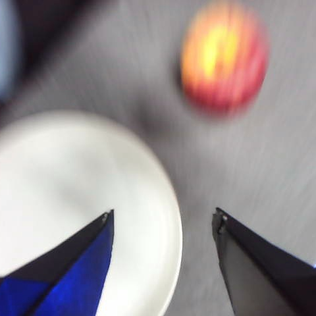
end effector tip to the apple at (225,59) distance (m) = 0.173
